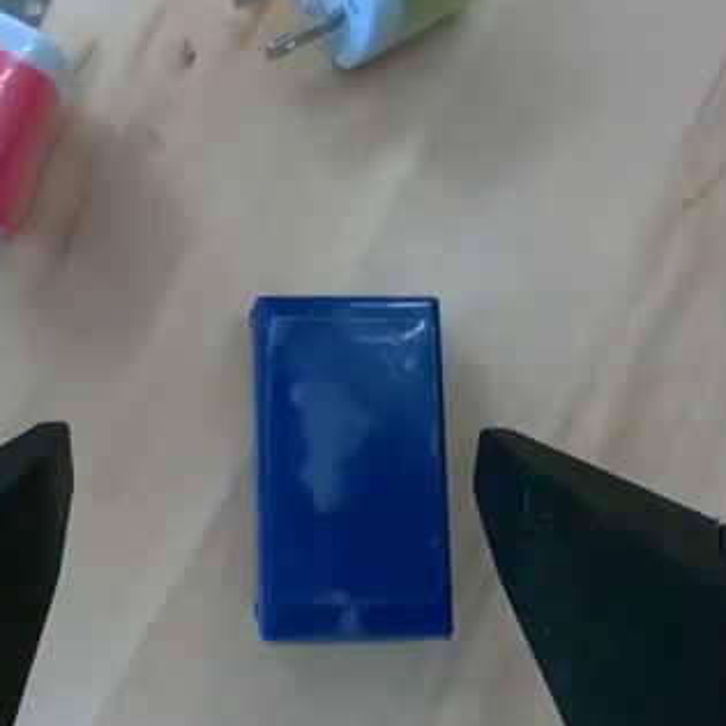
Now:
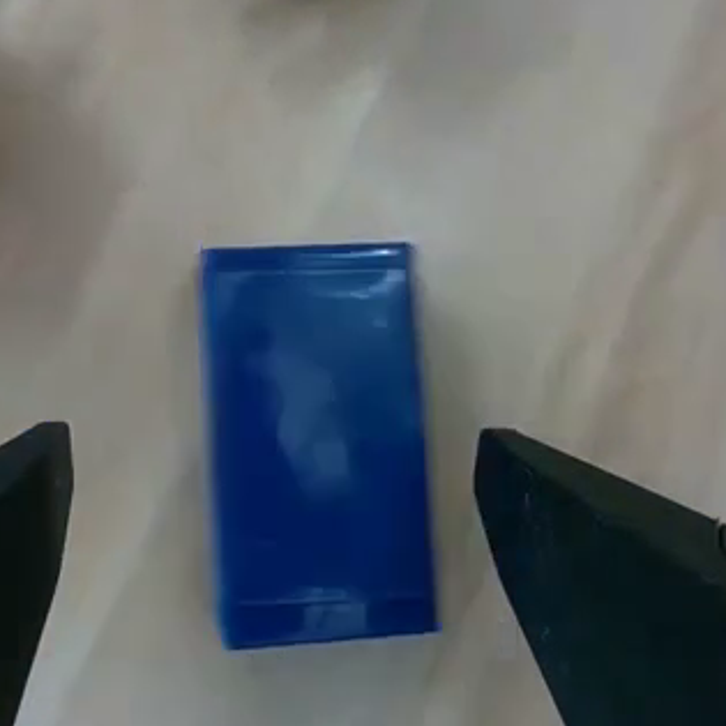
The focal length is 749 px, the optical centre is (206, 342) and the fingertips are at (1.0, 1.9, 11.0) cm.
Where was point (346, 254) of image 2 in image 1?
[383, 305]
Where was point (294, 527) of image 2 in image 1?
[329, 536]
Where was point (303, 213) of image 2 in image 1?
[341, 266]
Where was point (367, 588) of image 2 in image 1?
[388, 595]
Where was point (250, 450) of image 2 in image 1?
[290, 470]
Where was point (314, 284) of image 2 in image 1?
[354, 330]
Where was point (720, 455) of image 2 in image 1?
[720, 488]
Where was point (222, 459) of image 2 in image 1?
[265, 478]
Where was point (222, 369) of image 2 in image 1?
[270, 400]
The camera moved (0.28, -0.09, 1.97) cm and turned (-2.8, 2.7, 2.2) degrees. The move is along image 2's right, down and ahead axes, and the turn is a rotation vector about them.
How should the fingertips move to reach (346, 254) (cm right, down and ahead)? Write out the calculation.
Match in image 1: (383, 305)
Lens distortion: small
Corrected for the turn = (383, 305) rotated by (2.8, -2.7, -2.2) degrees = (344, 263)
Disparity in y = 263 - 254 = 9 px, too small to triangulate
Depth: about 11.7 cm
Right of the camera = (x - centre x) * depth / focal length = (346 - 206) * 11.7 / 749 = 2.2 cm
Down from the camera = (y - centre y) * depth / focal length = (254 - 342) * 11.7 / 749 = -1.4 cm
From the fingertips = (right, down, depth) - fingertips = (2.2, -1.4, 11.7) - (1.0, 1.9, 11.0) = (1.2, -3.3, 0.7) cm
Between the fingers? no
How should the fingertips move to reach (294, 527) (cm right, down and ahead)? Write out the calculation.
Match in image 1: (329, 536)
Lens distortion: small
Corrected for the turn = (329, 536) rotated by (2.8, -2.7, -2.2) degrees = (298, 492)
Disparity in y = 492 - 527 = -35 px
Pixels from centre = 492 - 342 = 150 px
Depth = (focal length * move down - pixels from centre * move ahead) / disparity = (749 * (-0.09) - 150 * 1.97) / (-35) = (-67.41 - 295.5) / (-35) = -362.91 / (-35) = 10.4 cm
Right of the camera = (x - centre x) * depth / focal length = (294 - 206) * 10.4 / 749 = 1.2 cm
Down from the camera = (y - centre y) * depth / focal length = (527 - 342) * 10.4 / 749 = 2.6 cm
From the fingertips = (right, down, depth) - fingertips = (1.2, 2.6, 10.4) - (1.0, 1.9, 11.0) = (0.2, 0.7, -0.6) cm
Between the fingers? yes
